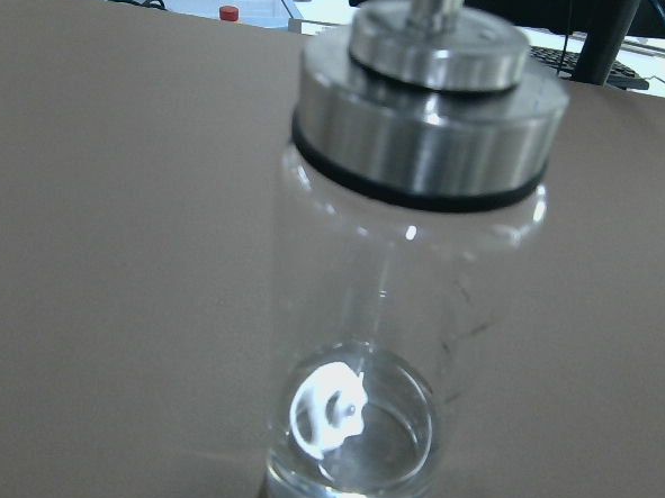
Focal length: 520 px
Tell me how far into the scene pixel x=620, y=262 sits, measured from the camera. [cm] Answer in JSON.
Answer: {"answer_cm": 32.7}
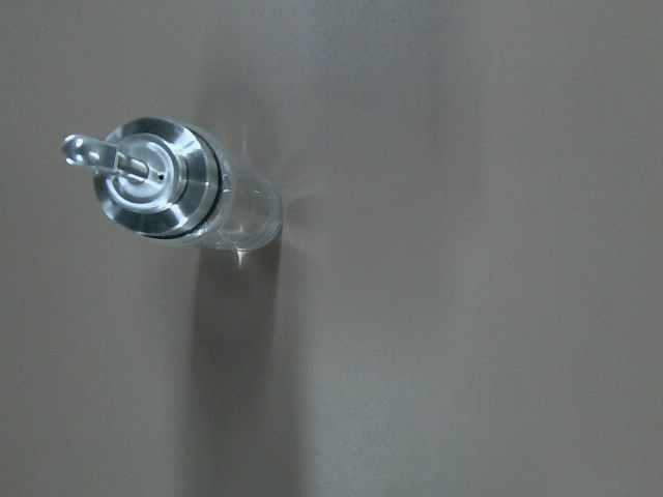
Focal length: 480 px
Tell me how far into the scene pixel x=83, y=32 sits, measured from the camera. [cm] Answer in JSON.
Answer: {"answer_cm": 37.5}
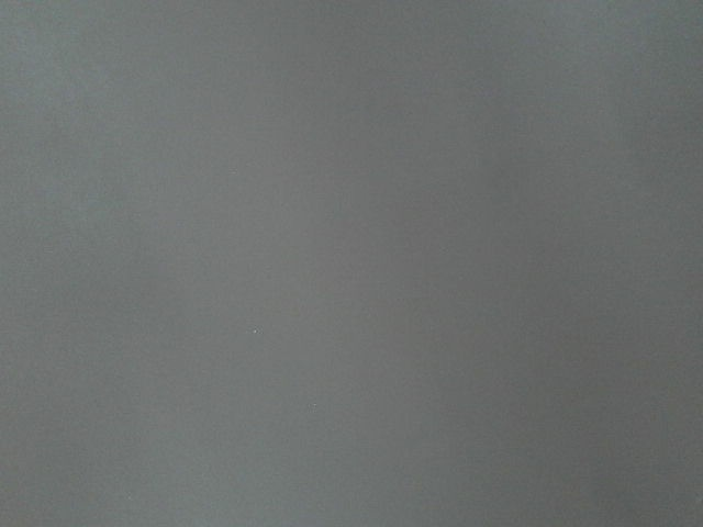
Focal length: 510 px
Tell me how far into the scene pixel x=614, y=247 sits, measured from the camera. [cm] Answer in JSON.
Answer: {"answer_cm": 33.2}
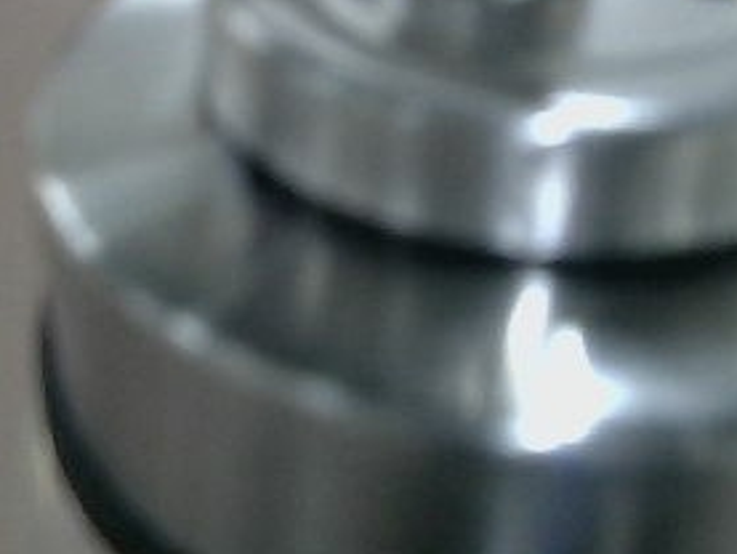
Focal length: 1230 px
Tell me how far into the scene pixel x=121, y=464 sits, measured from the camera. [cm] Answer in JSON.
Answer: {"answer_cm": 27.8}
